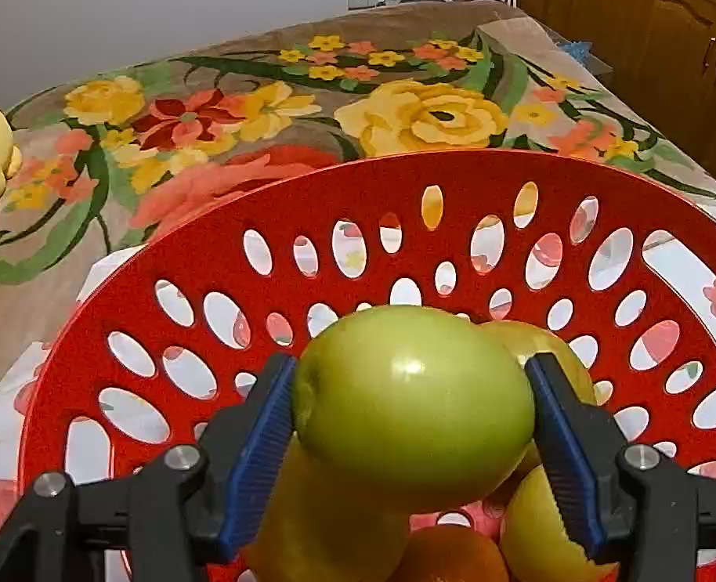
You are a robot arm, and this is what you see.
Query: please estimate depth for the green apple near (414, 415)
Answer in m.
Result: 0.086 meters
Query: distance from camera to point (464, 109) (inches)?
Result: 33.8 inches
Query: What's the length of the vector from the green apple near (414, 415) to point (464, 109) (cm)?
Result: 87.7 centimeters
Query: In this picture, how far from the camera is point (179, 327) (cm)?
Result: 17.0 centimeters
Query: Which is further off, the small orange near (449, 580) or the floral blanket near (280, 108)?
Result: The floral blanket
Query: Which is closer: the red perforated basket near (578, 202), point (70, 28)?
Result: The red perforated basket near (578, 202)
